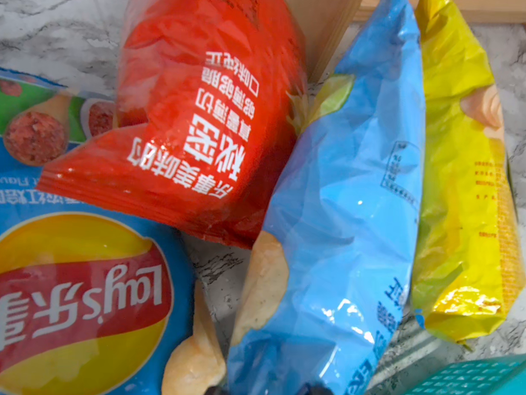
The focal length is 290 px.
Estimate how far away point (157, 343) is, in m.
0.147
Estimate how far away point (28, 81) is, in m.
0.142
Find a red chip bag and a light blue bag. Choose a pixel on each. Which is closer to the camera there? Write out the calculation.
Red chip bag: pixel (187, 165), depth ≈ 12.8 cm
Light blue bag: pixel (344, 208), depth ≈ 10.1 cm
Comparison: 10.1 < 12.8
Closer to the camera: light blue bag
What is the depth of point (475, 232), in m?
0.172
